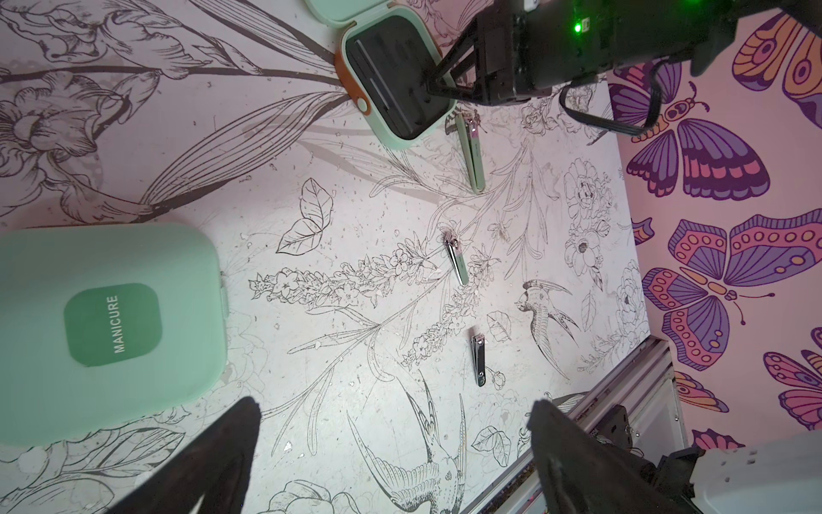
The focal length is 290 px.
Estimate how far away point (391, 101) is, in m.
0.272
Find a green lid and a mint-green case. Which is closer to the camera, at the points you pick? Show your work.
Green lid: pixel (329, 16), depth ≈ 24.5 cm
Mint-green case: pixel (112, 295), depth ≈ 16.4 cm
Comparison: 16.4 < 24.5
Closer to the camera: mint-green case
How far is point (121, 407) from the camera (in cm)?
16.3
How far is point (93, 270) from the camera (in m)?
0.160
